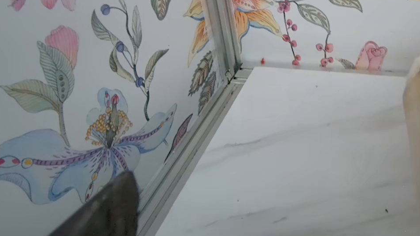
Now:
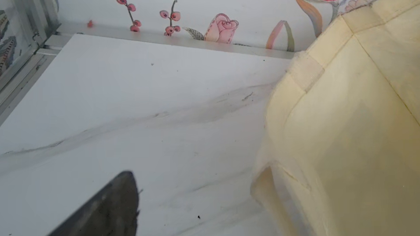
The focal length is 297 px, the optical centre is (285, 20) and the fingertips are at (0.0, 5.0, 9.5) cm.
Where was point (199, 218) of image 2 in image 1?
[387, 211]
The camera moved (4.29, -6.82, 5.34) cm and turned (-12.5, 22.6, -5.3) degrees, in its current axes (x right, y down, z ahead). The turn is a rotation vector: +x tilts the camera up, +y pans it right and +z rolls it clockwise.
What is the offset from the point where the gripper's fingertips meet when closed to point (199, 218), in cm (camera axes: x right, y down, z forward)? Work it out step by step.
Match in image 1: (387, 211)
Lens distortion: small
With the camera's turn undone = (387, 211) rotated by (12.5, -22.6, 5.3) degrees = (249, 126)
Disparity in y = 126 - 218 = -92 px
Pixels from centre = 126 - 20 = 106 px
Depth = (focal length × move down - pixels from centre × move ahead) / disparity = (297 × (-6.82) - 106 × 5.34) / (-92) = (-2025.54 - 566.04) / (-92) = -2591.58 / (-92) = 28.2 cm
Right of the camera ≈ -8.3 cm
Down from the camera ≈ 17.6 cm
Offset = (right, down, depth) - fingertips = (-8.3, 17.6, 28.2) - (0.0, 5.0, 9.5) = (-8.3, 12.6, 18.7) cm
Between the fingers? no
